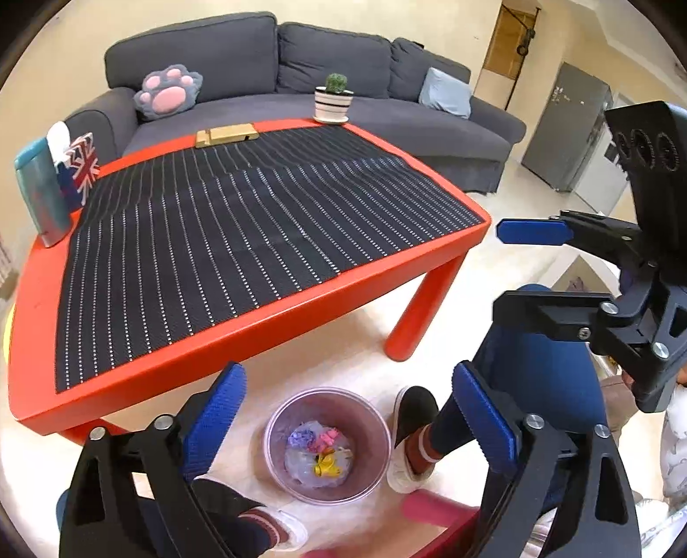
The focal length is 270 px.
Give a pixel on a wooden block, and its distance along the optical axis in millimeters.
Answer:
(226, 135), 439 millimeters

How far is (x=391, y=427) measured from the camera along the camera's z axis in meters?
0.591

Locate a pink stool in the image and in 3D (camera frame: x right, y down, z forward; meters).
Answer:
[433, 512], at (0.174, 0.449, 0.354)

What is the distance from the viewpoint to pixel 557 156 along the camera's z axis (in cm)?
220.0

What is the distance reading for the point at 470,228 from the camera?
360mm

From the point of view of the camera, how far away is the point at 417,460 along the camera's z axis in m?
0.444

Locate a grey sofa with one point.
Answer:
[267, 62]

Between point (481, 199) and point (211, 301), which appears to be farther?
point (481, 199)

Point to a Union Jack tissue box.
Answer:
[83, 167]

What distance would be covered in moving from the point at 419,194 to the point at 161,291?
14.60 inches

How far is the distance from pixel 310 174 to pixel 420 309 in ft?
1.203

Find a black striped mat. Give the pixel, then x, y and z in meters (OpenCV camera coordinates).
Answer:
[241, 224], at (-0.114, -0.061, 0.283)

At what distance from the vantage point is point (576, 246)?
5.38 inches

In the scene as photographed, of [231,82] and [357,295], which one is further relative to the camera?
[231,82]

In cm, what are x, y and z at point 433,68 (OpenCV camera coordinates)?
(51.8, -125.5, 117.0)

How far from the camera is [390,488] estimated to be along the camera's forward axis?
478mm

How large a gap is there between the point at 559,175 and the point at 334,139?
10.767ft

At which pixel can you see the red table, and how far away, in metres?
(241,334), 0.199 metres

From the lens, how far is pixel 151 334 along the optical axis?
6.96 inches

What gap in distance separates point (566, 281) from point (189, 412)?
100.0 centimetres

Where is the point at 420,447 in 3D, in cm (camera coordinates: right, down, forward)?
(15.0, 33.0, 44.1)

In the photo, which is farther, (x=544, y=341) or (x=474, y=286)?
(x=474, y=286)

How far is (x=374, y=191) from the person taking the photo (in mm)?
377
